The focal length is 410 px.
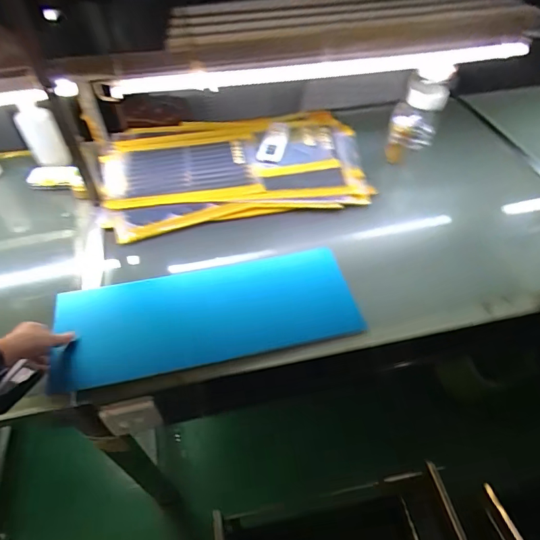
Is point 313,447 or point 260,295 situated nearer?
point 260,295

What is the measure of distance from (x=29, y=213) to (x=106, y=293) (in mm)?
377

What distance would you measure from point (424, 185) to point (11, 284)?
1143 mm

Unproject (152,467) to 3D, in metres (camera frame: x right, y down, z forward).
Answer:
(-0.308, 0.516, 1.059)

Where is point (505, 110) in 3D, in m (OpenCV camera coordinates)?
(0.760, -0.514, 1.304)

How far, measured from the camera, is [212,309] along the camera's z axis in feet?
2.72

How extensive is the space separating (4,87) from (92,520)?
1141 mm

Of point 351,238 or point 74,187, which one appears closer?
point 74,187

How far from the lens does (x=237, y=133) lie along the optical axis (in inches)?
43.26

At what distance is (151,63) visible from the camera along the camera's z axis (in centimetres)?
70.3

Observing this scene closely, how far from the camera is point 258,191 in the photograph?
0.95 metres

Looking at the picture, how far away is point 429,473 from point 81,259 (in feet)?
3.50

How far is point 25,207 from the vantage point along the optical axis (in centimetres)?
95.6

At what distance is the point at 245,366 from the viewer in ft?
2.22

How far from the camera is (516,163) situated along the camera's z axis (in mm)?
1188

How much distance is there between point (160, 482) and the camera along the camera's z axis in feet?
3.54

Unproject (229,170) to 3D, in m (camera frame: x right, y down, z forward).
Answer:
(-0.101, -0.250, 1.016)

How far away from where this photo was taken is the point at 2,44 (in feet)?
2.11

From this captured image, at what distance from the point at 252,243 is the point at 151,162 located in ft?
1.14

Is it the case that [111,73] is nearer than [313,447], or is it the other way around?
[111,73]

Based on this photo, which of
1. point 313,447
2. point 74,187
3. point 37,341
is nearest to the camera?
point 37,341

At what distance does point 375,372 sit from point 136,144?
78.6 centimetres

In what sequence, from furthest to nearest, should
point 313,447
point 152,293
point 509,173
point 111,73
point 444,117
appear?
point 313,447 → point 509,173 → point 444,117 → point 152,293 → point 111,73
